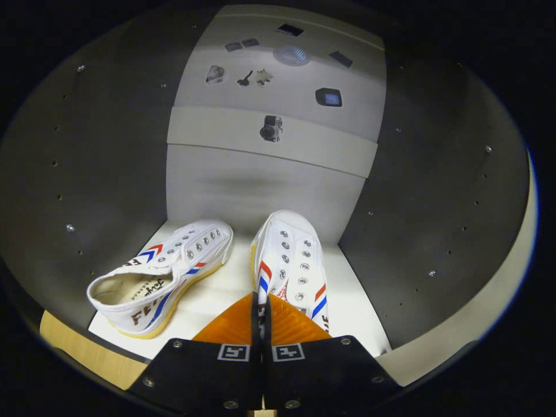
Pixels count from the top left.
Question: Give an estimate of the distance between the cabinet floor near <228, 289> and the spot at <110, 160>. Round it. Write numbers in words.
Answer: twenty-two centimetres

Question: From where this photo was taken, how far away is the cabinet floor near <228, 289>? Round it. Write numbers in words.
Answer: twenty-one centimetres

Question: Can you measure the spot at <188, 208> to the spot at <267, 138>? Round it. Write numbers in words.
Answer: twenty centimetres

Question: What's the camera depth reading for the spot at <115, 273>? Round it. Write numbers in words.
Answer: twelve centimetres

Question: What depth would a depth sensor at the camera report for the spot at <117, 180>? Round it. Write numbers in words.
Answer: fifteen centimetres

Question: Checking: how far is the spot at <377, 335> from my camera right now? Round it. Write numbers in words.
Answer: seventeen centimetres

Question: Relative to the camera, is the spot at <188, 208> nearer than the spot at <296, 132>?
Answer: no

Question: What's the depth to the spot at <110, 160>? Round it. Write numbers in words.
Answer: thirteen centimetres

